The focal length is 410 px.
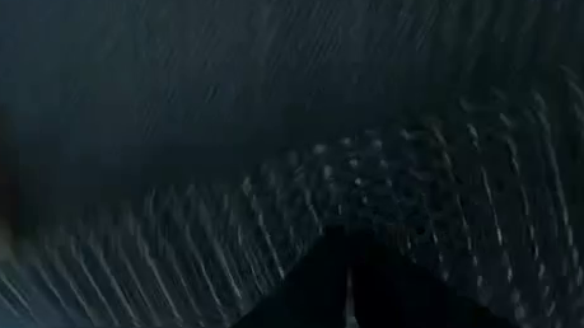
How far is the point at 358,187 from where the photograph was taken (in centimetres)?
12.6

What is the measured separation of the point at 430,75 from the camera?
0.378ft

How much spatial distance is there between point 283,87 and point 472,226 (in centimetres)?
7.0

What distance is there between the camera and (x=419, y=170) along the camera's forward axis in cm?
12.0

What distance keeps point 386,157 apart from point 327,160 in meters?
0.02

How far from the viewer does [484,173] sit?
0.11m

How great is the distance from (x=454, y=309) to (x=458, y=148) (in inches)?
2.51

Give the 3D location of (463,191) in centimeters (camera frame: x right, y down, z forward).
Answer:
(5.0, 0.8, 11.6)

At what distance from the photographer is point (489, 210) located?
0.377ft

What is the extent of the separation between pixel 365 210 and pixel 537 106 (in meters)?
0.06

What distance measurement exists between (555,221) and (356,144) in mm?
59

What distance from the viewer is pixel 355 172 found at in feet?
0.41

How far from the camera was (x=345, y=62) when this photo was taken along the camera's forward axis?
0.397 feet

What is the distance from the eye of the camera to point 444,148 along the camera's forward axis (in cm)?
11.7

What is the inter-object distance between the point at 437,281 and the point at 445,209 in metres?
0.05

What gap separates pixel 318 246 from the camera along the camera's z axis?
0.09m

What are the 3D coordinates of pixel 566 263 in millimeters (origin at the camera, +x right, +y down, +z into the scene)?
(77, 28, 111)

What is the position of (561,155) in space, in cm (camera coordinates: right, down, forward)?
(7.3, -0.2, 10.7)
